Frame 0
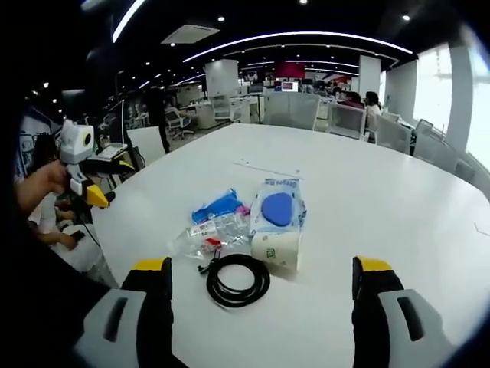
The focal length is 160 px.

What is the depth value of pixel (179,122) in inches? About 139.8 inches.
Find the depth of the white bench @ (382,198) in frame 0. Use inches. About 16.5 inches.
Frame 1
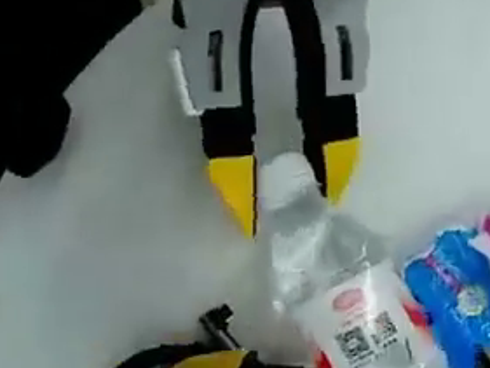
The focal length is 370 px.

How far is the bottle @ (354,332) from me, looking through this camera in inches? About 5.5 inches.
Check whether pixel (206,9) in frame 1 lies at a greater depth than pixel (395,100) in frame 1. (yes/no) No.
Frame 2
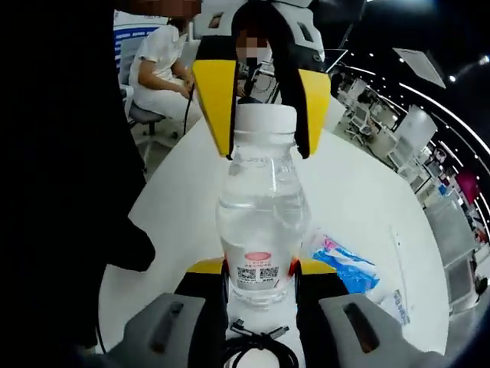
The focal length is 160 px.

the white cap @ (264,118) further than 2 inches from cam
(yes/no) Yes.
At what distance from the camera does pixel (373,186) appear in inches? About 18.3 inches.
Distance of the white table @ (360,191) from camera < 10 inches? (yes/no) No.
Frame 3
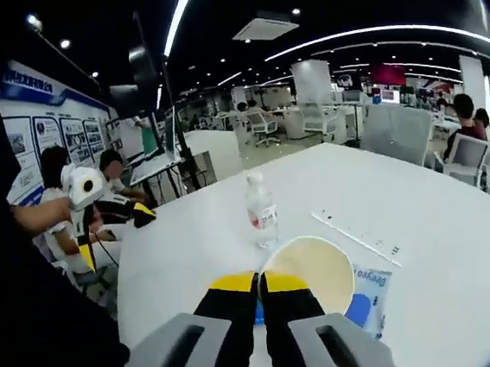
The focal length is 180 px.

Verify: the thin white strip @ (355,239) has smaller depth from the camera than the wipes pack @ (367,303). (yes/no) No.
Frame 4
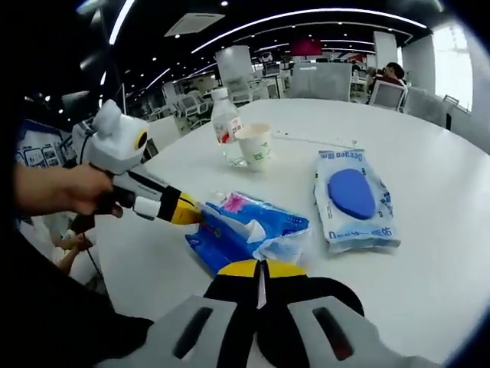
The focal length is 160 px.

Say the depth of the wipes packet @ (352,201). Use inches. About 8.6 inches.
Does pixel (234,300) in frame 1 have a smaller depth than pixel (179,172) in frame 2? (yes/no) Yes.
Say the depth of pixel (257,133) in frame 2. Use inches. About 2.8 inches.
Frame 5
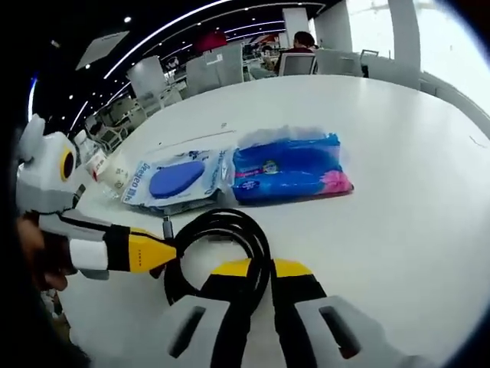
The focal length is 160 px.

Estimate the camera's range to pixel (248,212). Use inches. About 7.1 inches.
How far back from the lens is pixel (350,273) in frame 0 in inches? About 9.9 inches.
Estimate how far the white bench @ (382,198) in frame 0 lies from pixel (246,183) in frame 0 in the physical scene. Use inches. About 18.2 inches.
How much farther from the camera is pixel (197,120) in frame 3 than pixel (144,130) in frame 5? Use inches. 189.1 inches.
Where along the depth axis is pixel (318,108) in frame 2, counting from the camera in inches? About 3.1 inches.
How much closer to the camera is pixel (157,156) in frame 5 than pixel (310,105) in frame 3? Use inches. 104.4 inches.
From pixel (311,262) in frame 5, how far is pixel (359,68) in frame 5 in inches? About 57.9 inches.
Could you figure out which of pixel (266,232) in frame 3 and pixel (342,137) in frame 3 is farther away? Pixel (342,137) in frame 3.
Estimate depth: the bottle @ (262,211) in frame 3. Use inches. About 14.2 inches.
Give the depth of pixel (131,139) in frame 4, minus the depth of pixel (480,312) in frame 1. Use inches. -1.3 inches.
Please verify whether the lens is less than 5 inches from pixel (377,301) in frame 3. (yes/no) No.
